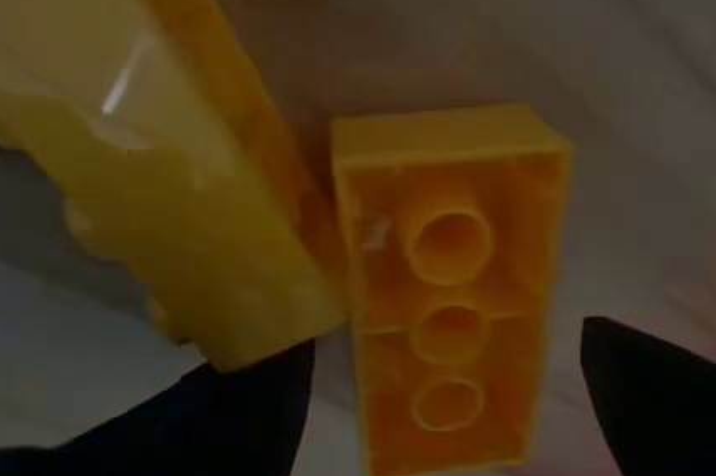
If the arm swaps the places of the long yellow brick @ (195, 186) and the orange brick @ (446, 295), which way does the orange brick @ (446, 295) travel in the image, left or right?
Left
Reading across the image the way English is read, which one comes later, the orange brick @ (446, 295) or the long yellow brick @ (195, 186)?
The orange brick
